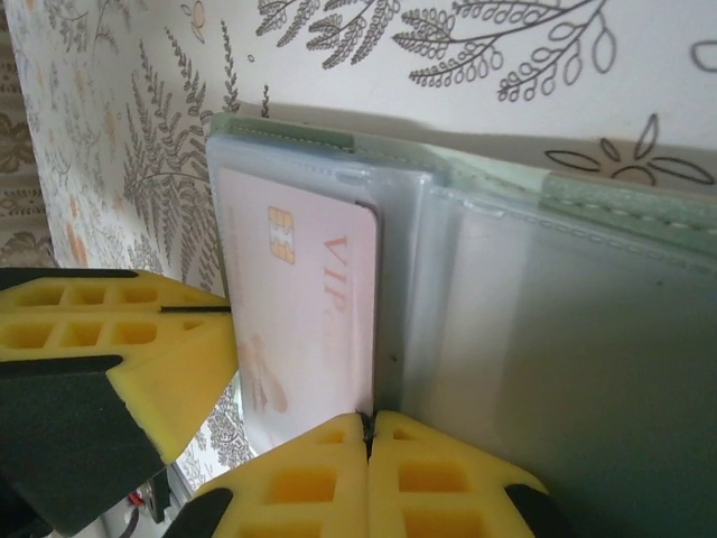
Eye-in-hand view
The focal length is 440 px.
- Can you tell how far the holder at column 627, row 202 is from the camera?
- 54mm
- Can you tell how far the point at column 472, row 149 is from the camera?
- 71mm
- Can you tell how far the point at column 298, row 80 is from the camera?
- 101mm
